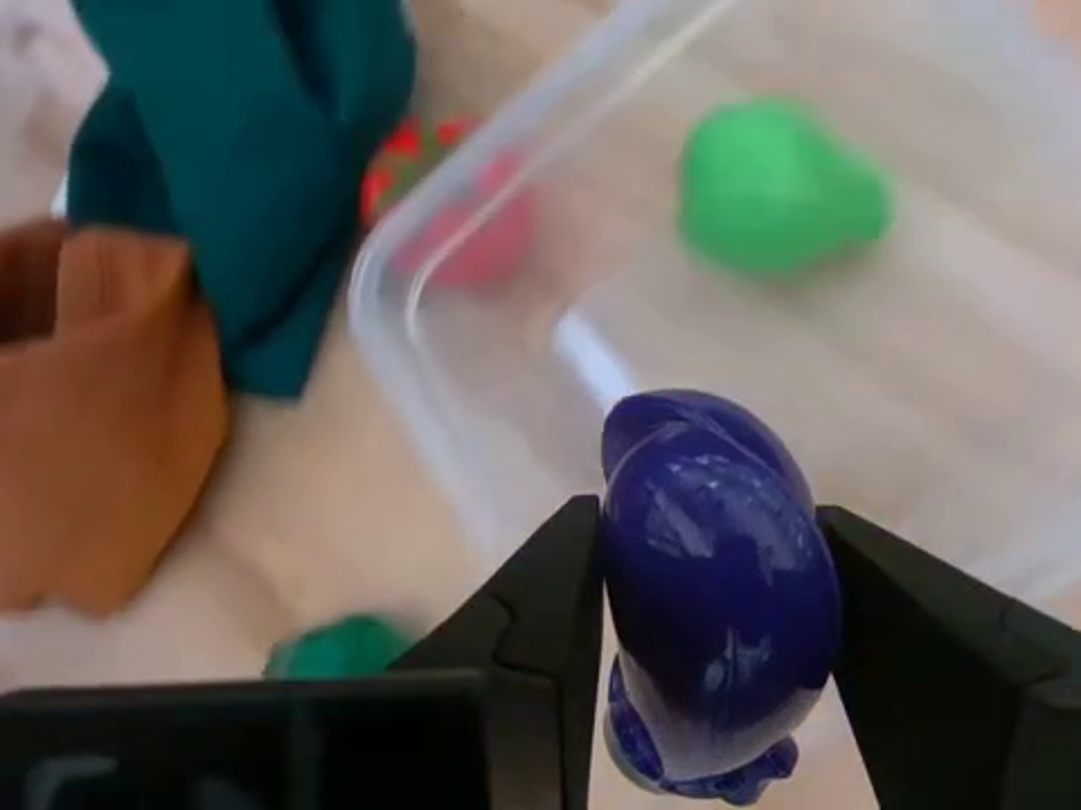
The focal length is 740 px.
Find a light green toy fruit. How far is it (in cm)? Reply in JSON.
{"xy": [782, 192], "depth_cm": 19.7}
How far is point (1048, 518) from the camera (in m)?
0.21
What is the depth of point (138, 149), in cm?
31.0
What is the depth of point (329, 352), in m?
0.30
